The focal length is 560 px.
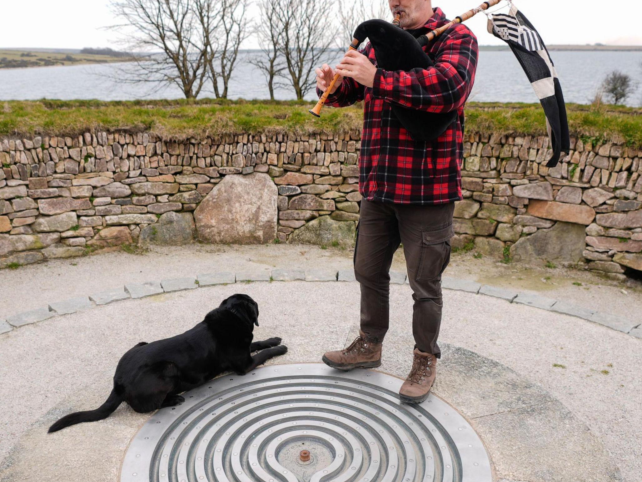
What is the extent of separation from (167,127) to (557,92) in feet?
16.3

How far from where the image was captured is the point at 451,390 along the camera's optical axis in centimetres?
351

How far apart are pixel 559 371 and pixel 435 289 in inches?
56.1

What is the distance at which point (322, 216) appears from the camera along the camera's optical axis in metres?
7.14

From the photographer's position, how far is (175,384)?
3.31 m

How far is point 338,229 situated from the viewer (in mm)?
7081

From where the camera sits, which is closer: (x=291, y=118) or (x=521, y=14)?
(x=521, y=14)

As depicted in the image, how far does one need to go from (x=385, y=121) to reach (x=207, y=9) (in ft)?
70.7

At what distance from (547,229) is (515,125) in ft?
4.07

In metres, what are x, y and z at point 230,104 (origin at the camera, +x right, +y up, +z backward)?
(-1.58, 2.38, -10.08)

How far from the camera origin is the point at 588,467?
2.79 m

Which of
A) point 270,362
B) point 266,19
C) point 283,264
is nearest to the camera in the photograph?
point 270,362

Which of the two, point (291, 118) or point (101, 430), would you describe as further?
point (291, 118)

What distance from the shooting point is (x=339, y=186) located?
7.09 metres

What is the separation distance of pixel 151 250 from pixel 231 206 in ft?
3.60

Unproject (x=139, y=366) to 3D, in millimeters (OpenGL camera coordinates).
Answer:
(-1048, -733, -3238)

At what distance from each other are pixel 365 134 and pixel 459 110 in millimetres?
559

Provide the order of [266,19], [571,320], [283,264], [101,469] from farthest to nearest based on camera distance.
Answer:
[266,19] → [283,264] → [571,320] → [101,469]

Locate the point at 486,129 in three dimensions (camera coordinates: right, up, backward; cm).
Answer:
(194, 130, -653)

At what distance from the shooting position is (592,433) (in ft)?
10.2

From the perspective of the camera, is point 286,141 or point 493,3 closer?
point 493,3

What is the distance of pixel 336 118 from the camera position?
23.3ft

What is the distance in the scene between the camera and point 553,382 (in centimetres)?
385
